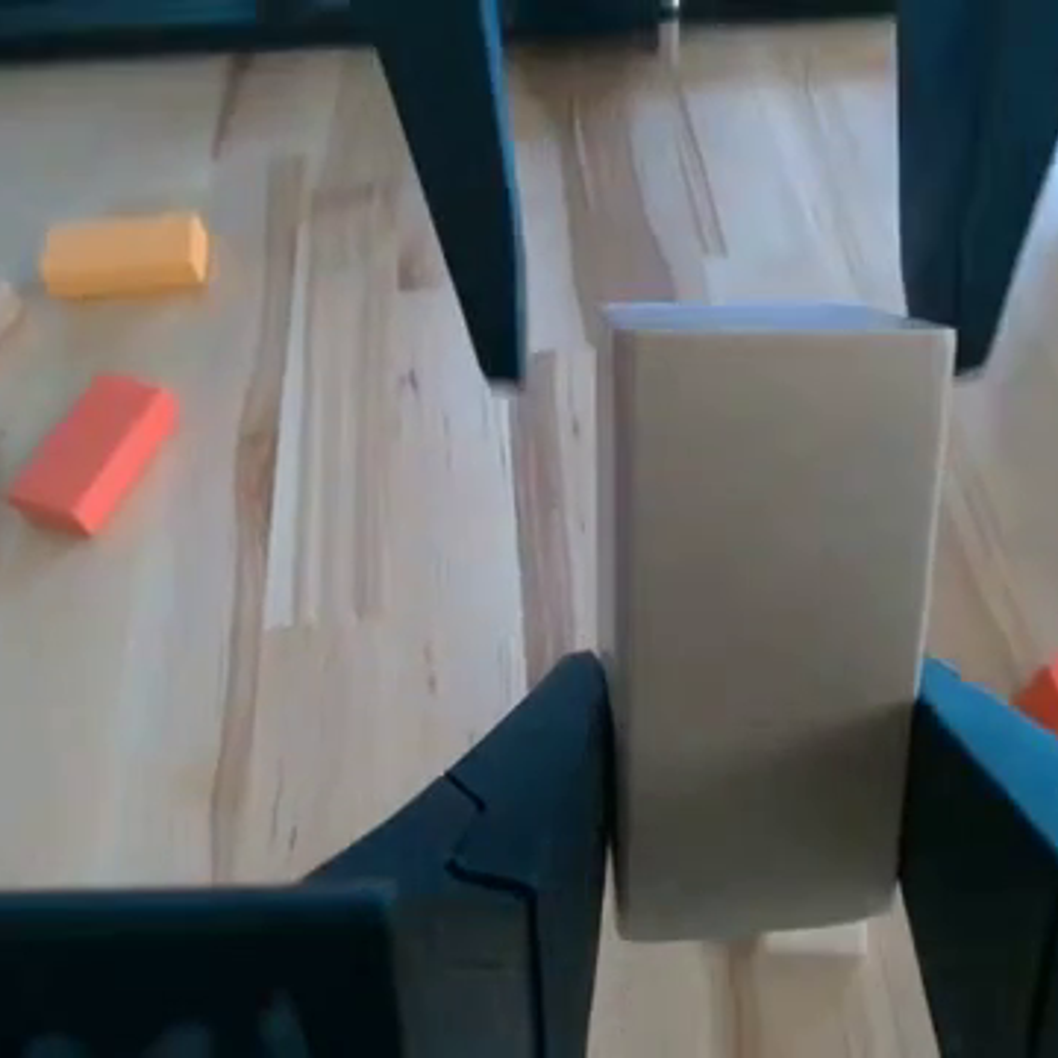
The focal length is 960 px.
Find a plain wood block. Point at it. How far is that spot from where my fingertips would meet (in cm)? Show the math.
Where the fingertips would meet: at (743, 694), depth ~ 10.9 cm
Plain wood block: at (765, 601), depth ~ 8.6 cm
Forward = object depth - fingertip depth = 8.6 - 10.9 = -2.3 cm
Right of the fingertips ~ 0.0 cm
Down from the fingertips ~ -1.2 cm
Distance = sqrt(forward**2 + right**2 + down**2) = sqrt((-2.3)**2 + 0.0**2 + (-1.2)**2) = 2.6 cm
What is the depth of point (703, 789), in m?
0.090
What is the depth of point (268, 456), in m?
0.358
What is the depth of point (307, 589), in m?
0.329
